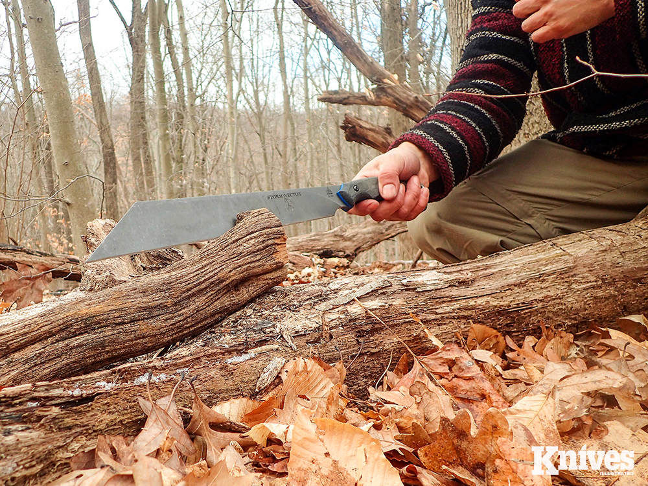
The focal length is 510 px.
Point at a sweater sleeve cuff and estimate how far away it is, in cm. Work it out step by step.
Location: (437, 161)
Edges: (409, 131), (449, 192)
Size in pixels = sqrt((449 - 409)^2 + (192 - 131)^2) = 73 px
Physical size ≈ 11.6 cm
Distance = focal length * physical size / size in pixels = 510 * 11.6 / 73 = 81.0 cm
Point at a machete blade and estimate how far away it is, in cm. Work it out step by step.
Location: (216, 216)
Edges: (89, 256), (377, 186)
Size in pixels = sqrt((377 - 89)^2 + (256 - 186)^2) = 296 px
Physical size ≈ 36.9 cm
Distance = focal length * physical size / size in pixels = 510 * 36.9 / 296 = 63.6 cm
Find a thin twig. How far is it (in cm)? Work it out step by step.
Location: (407, 348)
Edges: (356, 297), (455, 402)
Size in pixels = sqrt((455 - 356)^2 + (402 - 297)^2) = 144 px
Physical size ≈ 16.0 cm
Distance = focal length * physical size / size in pixels = 510 * 16.0 / 144 = 56.7 cm
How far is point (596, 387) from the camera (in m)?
0.495
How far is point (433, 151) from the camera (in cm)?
80.1
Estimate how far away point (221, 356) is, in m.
0.534
